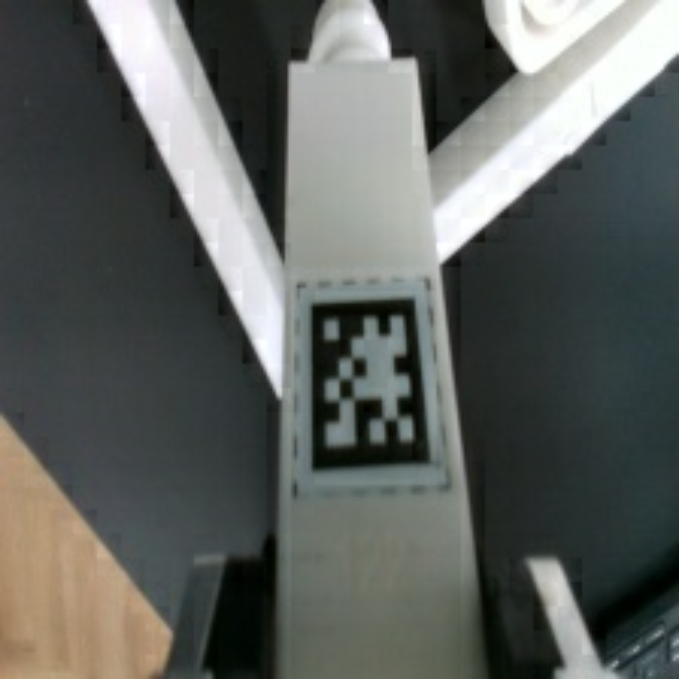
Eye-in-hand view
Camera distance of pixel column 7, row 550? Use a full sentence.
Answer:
From the lens, pixel column 7, row 550 is about 152.8 centimeters away.
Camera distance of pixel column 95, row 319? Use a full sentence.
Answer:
From the lens, pixel column 95, row 319 is about 27.3 centimeters away.
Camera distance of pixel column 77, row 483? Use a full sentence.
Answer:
From the lens, pixel column 77, row 483 is about 31.2 centimeters away.
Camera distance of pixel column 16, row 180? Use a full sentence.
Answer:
From the lens, pixel column 16, row 180 is about 23.8 centimeters away.
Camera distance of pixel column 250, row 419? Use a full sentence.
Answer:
From the lens, pixel column 250, row 419 is about 31.6 centimeters away.
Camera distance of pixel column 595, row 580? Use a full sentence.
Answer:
From the lens, pixel column 595, row 580 is about 44.2 centimeters away.
